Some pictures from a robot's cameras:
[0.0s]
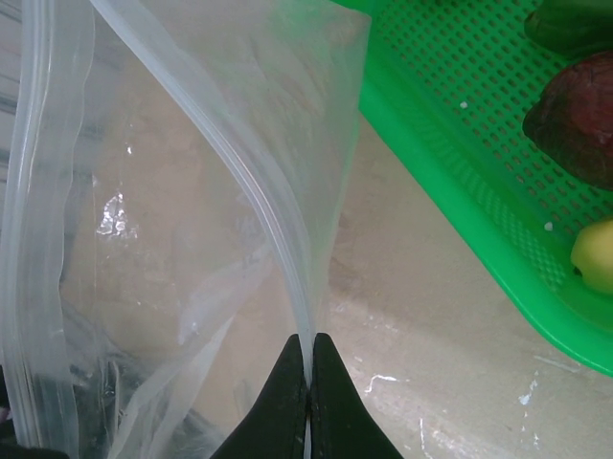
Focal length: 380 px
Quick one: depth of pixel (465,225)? 0.198m.
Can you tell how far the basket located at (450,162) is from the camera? 0.232m.
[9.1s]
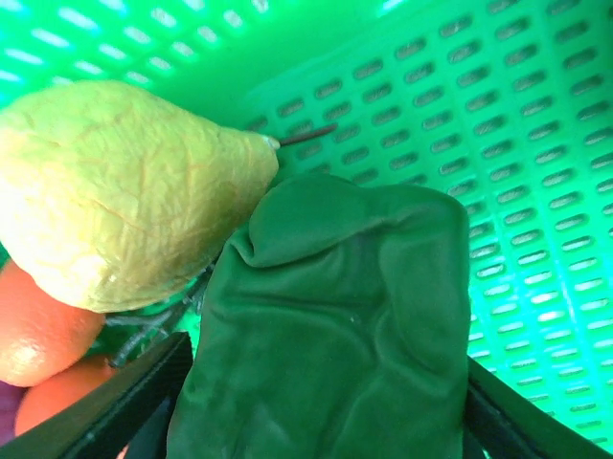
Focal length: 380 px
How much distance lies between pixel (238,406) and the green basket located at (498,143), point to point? 0.090m.
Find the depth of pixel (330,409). 0.071m.
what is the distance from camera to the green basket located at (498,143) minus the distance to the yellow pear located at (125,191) 0.023m.
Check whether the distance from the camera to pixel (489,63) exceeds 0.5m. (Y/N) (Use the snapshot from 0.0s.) N.
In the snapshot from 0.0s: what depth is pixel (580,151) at 0.203m.
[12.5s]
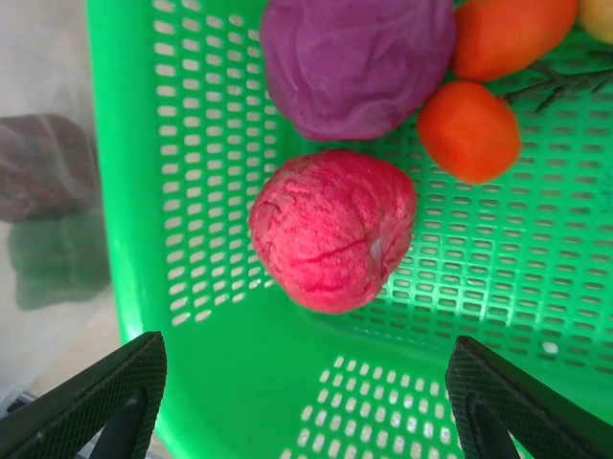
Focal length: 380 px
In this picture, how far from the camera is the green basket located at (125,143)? 0.131m.
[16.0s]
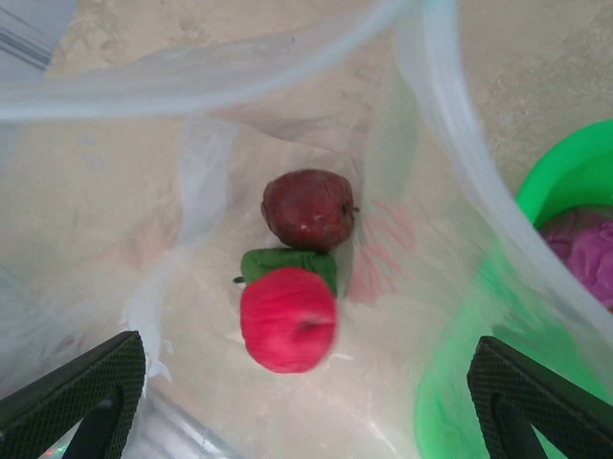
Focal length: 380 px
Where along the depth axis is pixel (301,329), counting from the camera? 0.245m.
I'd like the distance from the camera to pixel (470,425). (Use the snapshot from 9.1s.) 0.076m.
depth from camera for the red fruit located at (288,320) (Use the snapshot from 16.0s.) 0.243m.
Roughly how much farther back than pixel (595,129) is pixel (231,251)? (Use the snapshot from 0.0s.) 0.185m.
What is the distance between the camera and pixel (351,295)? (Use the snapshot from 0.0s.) 0.330m.
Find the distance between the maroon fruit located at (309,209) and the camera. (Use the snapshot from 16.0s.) 0.304m.
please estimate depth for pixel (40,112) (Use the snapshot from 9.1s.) 0.073m.
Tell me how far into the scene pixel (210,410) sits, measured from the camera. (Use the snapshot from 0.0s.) 0.410m.
